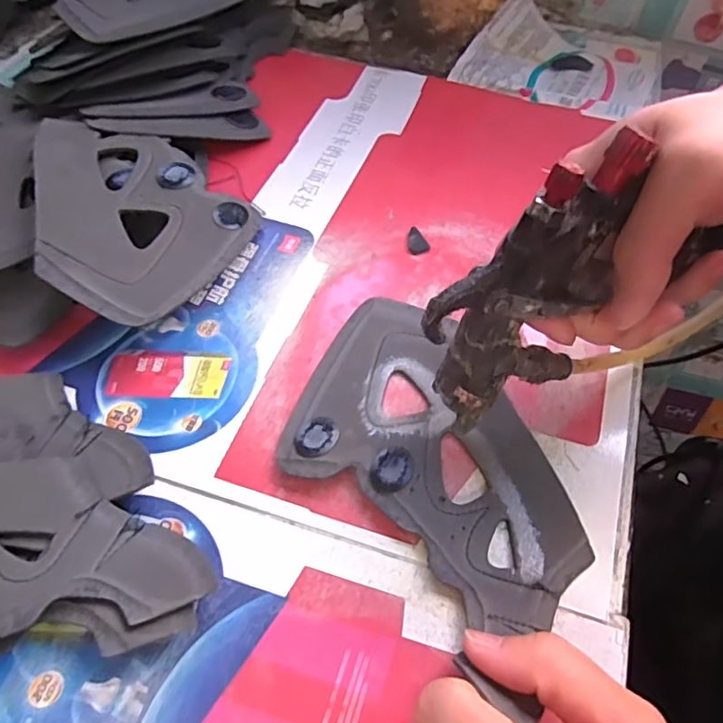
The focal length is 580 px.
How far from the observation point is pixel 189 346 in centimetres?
33.6

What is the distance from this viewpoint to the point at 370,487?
0.275 metres

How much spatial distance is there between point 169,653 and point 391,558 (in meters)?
0.098

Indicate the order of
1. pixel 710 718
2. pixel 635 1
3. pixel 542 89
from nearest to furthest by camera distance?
pixel 710 718 → pixel 542 89 → pixel 635 1

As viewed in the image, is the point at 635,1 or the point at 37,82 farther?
the point at 635,1

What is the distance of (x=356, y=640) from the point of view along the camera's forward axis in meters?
0.247

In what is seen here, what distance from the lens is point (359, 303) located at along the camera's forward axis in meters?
0.347

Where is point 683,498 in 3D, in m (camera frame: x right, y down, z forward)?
(0.251, 0.106, 0.433)

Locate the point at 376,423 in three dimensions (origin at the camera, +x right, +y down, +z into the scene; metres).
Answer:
(0.008, 0.031, 0.296)

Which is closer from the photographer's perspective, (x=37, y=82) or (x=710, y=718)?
(x=710, y=718)

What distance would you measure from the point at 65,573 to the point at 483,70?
1.550ft

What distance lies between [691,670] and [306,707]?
262 mm

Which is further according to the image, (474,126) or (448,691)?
(474,126)

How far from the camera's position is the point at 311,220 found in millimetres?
394

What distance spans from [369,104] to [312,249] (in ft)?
0.570

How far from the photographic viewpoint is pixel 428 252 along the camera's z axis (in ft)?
1.221

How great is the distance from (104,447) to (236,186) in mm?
206

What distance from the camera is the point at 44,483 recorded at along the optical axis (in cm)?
27.3

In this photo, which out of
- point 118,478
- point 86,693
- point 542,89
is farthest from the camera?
point 542,89

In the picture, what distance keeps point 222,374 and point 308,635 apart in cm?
14.1

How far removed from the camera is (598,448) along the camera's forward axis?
28.9cm

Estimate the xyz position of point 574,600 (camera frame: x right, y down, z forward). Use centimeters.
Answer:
(9.5, 10.6, 25.2)

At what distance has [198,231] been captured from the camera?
355mm
